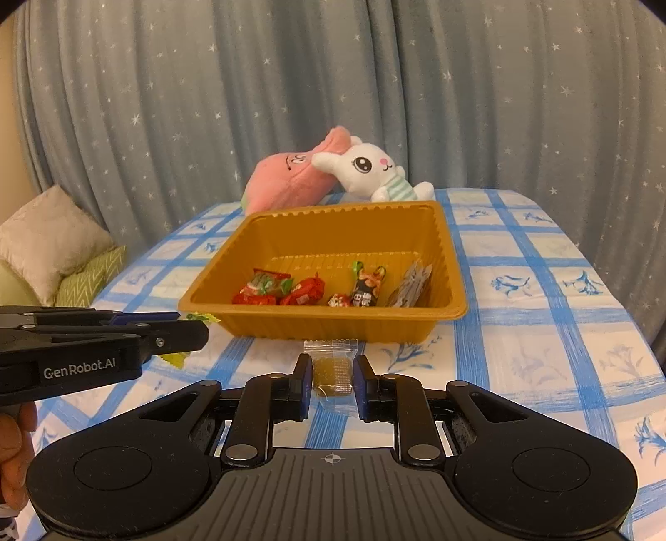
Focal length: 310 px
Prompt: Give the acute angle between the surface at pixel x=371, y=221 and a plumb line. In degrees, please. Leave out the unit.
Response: 11

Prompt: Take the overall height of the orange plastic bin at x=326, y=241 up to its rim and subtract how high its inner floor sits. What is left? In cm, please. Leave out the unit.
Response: 6.5

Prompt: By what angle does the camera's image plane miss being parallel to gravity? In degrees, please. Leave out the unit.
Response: 31

